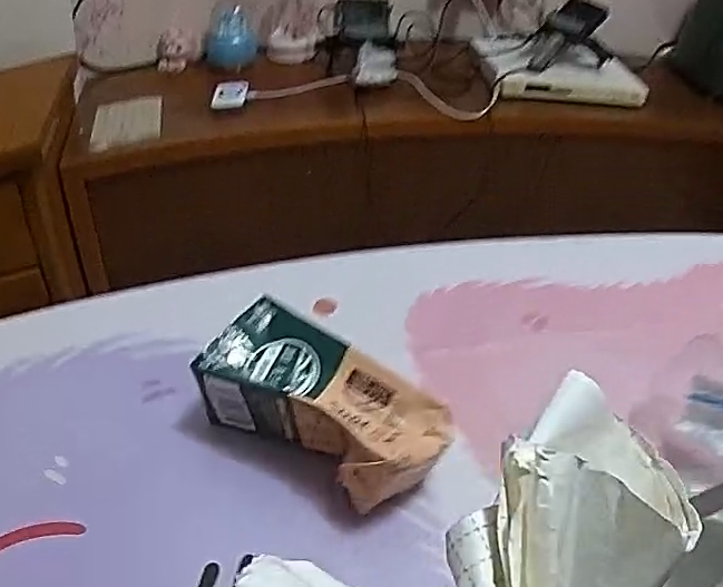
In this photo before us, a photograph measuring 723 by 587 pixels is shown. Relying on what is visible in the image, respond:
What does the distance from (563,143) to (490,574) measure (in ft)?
4.190

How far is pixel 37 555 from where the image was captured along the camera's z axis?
25.8 centimetres

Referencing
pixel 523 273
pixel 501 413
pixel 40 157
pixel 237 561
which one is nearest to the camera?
pixel 237 561

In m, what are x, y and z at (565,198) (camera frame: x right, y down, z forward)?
(0.407, -0.206, 1.376)

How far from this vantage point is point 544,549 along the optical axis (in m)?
0.099

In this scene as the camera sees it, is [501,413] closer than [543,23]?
Yes

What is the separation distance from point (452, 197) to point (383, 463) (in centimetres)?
108.7

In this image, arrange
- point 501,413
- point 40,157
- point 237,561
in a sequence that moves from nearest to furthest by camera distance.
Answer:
point 237,561
point 501,413
point 40,157

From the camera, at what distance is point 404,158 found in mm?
1223

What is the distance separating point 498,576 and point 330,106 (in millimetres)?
1176

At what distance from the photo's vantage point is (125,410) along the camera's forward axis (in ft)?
1.038

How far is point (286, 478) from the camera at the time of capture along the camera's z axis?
289mm

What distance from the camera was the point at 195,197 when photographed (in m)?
1.174

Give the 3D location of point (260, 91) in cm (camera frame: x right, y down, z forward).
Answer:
(-19.9, -38.0, 124.5)

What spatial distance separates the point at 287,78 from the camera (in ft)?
4.236

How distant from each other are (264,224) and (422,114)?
1.102 ft

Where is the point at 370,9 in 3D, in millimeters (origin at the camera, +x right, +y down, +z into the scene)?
(-10, -564, 1282)

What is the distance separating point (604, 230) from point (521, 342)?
1.207 meters

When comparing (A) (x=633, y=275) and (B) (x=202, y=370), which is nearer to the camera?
(B) (x=202, y=370)

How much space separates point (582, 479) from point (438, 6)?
1.481 m

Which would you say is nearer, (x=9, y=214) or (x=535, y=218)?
(x=9, y=214)

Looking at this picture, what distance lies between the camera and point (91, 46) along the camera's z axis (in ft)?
4.276

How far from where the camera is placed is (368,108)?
3.942ft
